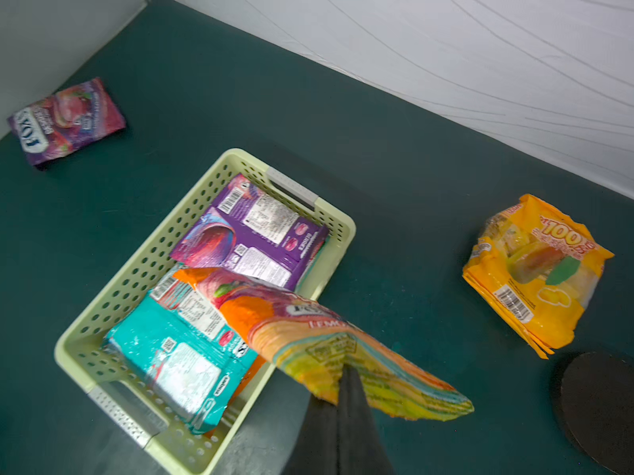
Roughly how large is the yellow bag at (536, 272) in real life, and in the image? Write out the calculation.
True span ~ 17.2 cm
Endpoints: (497, 312), (584, 226)
Apparent span = sqrt((584 - 497)**2 + (312 - 226)**2) = 122 px
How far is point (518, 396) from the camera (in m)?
0.346
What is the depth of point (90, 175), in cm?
46.0
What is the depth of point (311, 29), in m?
0.525
